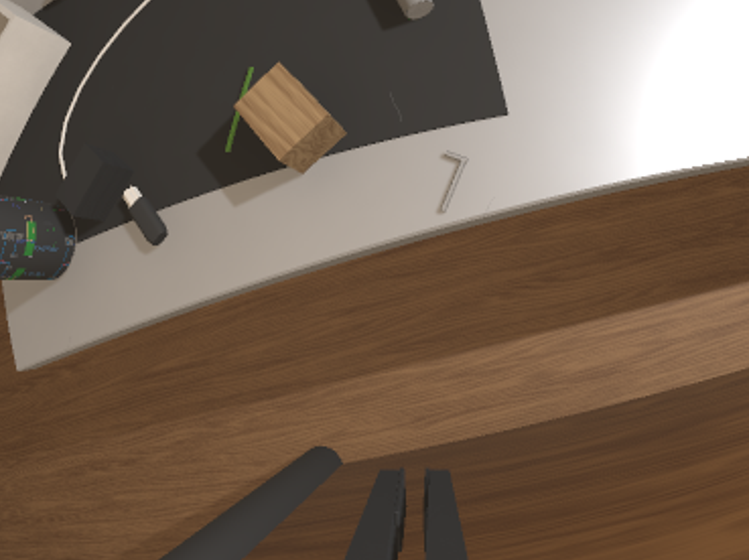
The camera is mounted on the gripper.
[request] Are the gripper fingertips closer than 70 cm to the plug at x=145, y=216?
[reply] yes
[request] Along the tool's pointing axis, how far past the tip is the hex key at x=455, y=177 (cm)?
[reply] 19.4
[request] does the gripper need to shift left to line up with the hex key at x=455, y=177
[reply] no
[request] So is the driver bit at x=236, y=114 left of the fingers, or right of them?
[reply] left
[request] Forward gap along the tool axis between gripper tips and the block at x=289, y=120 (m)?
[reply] 0.179
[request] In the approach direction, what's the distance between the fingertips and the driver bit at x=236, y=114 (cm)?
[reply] 22.7
